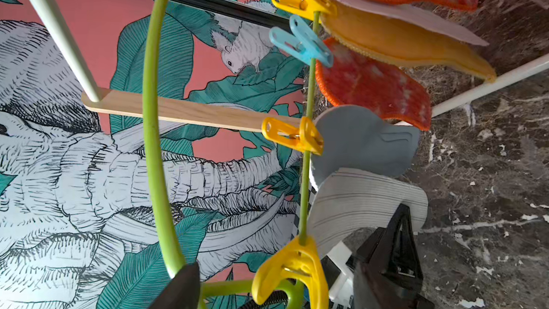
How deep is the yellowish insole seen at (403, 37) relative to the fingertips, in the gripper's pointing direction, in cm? Approx. 18.1 cm.
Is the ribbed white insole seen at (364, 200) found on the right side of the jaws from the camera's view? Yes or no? Yes
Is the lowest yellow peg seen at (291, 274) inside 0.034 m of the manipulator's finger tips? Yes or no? No
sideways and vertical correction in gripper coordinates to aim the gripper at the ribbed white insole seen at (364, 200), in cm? Move the gripper 9.4 cm right and 8.9 cm down.
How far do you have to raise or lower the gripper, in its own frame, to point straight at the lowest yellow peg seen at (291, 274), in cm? The gripper's vertical error to the lowest yellow peg seen at (291, 274), expressed in its own frame, is 4.3 cm down.
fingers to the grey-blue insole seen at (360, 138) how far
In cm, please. My estimate: 17.5 cm.
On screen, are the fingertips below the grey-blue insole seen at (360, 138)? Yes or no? Yes.
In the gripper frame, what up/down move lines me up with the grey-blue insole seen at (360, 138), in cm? For the arm to point straight at the grey-blue insole seen at (360, 138), its up/down shift in the gripper frame is 2.5 cm down.
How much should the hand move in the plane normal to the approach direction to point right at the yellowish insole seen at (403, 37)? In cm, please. The in-plane displacement from the gripper axis to the yellowish insole seen at (403, 37) amounts to 11.8 cm right and 5.8 cm up.
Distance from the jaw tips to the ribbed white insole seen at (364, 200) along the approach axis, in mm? It's 143 mm.
